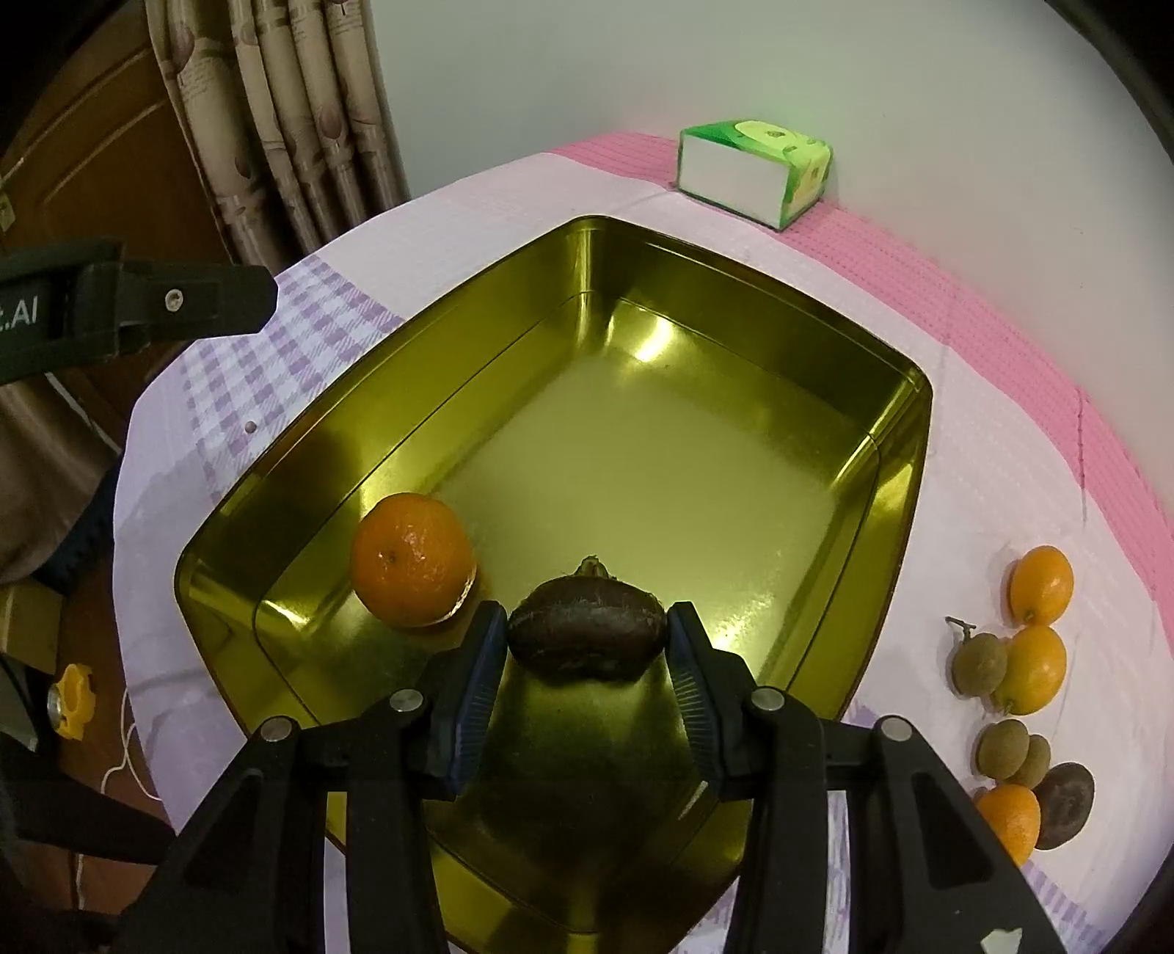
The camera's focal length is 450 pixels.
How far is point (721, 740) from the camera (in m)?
0.066
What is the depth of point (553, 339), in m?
0.206
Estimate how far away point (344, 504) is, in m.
0.164
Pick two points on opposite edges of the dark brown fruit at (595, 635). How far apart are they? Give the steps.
Physical size ≈ 3.4 cm
Edge pixels: (530, 593), (646, 669)
Size in pixels = √((646 − 530)² + (669 − 593)²) = 139 px
